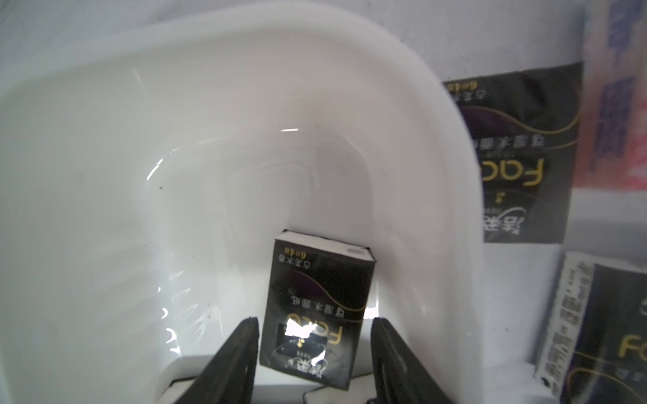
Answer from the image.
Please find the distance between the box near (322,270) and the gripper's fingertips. I'd put it at 23 mm.
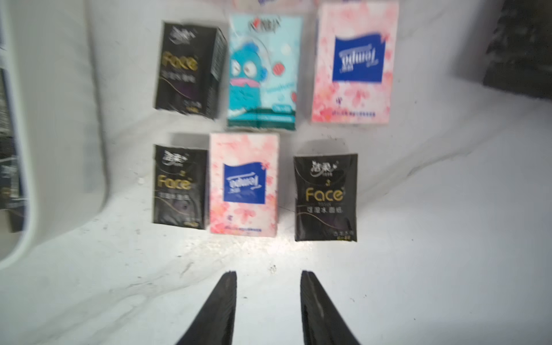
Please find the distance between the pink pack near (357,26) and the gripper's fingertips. I'd put it at 155 mm.
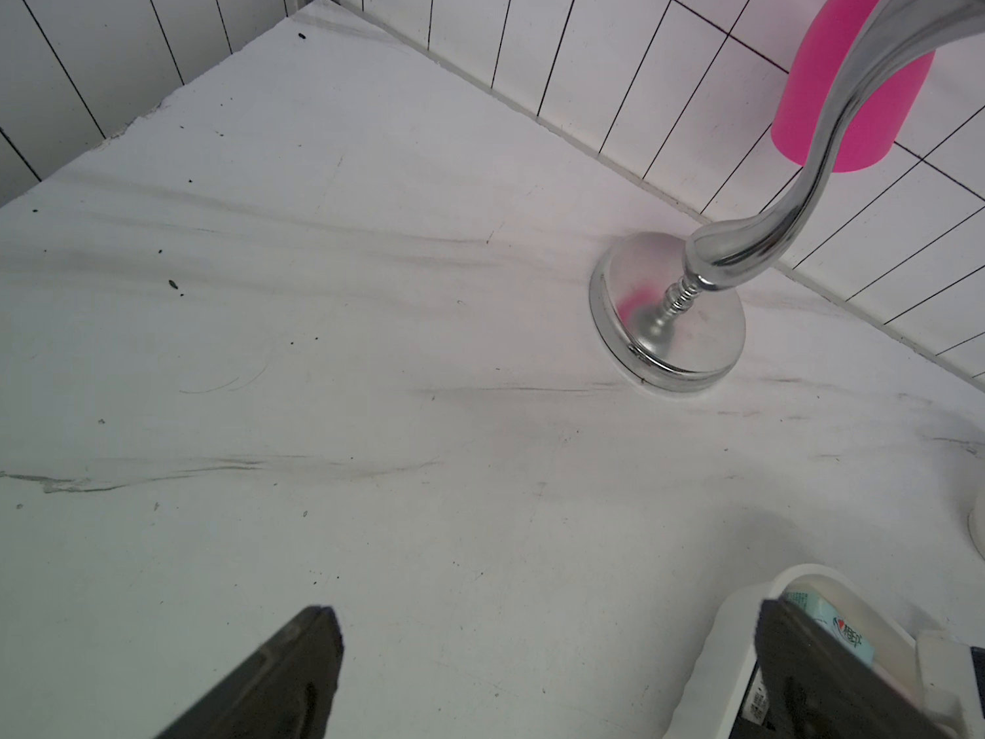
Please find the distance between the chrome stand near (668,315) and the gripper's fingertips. I'd put it at 313 mm.
